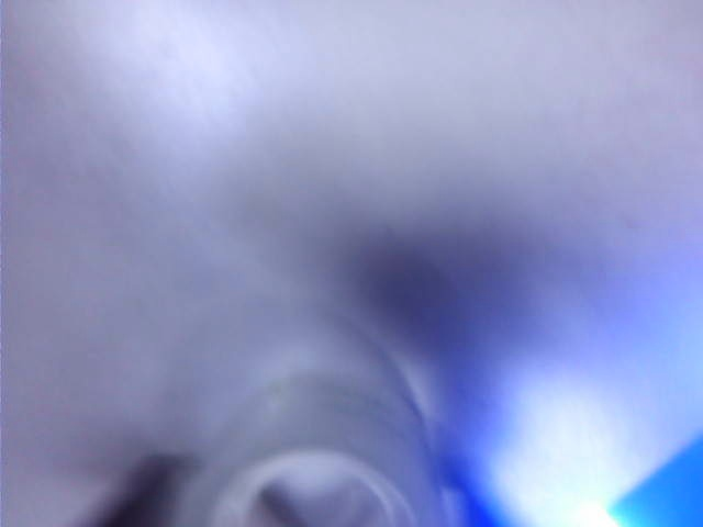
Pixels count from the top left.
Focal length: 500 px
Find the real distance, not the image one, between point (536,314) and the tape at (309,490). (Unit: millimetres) About 58 millimetres.
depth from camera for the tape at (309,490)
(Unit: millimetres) About 103 millimetres.
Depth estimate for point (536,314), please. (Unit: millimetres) About 97 millimetres.
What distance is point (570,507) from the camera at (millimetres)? About 108 millimetres.
